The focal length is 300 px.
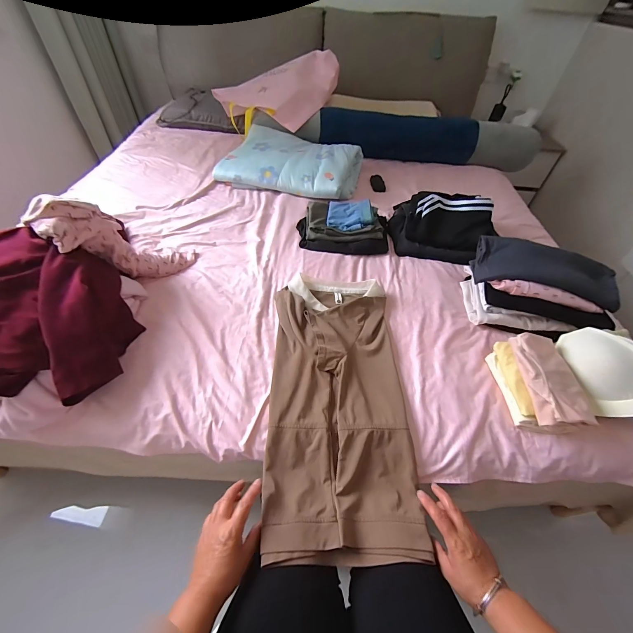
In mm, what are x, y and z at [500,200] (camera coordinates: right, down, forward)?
(731, -459, 1186)

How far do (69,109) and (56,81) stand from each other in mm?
120

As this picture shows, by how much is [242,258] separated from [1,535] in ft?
4.430

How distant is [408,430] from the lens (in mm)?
570

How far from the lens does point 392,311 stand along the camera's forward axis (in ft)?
2.597

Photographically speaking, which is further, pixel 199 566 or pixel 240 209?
pixel 240 209

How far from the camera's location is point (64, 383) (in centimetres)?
55.1

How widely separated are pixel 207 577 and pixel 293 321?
471 millimetres

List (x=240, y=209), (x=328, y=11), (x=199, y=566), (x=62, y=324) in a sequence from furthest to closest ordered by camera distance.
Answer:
1. (x=328, y=11)
2. (x=240, y=209)
3. (x=62, y=324)
4. (x=199, y=566)

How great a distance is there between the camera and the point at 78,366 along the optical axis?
0.557m

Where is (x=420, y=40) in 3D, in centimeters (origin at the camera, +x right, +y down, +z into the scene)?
(55.8, -147.4, 159.6)

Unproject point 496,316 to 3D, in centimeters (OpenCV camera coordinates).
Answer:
(45.2, -0.1, 75.0)

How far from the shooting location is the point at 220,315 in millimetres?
741

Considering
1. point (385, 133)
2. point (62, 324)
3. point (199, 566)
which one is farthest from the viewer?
point (385, 133)

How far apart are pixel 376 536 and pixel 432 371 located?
1.123 feet

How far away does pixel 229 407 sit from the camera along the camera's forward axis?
0.598 metres

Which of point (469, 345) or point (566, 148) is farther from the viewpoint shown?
point (566, 148)

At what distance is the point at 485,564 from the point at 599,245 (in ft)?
6.177

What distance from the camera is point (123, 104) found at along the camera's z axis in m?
1.779

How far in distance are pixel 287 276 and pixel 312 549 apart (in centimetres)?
60.9

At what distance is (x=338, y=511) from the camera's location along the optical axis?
0.485 m

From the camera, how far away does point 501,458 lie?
571 millimetres

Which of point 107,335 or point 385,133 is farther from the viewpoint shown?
point 385,133
